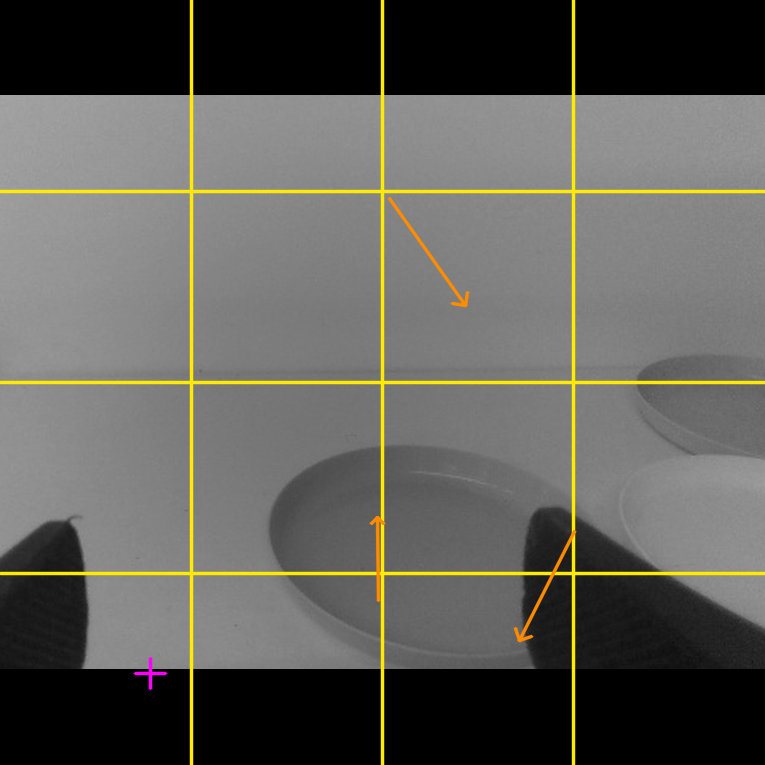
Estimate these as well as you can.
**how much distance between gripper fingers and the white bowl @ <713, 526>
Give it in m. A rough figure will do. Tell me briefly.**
0.40 meters from the fingertips.

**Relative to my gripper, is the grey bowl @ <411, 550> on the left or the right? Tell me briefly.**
Right!

